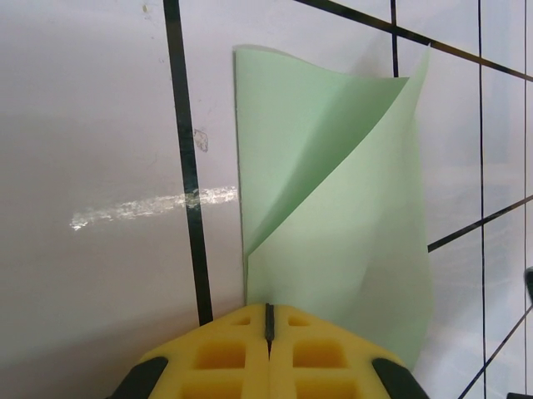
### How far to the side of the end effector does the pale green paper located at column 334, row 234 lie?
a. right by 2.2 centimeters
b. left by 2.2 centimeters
a.

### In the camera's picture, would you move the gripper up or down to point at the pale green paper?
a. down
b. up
b.

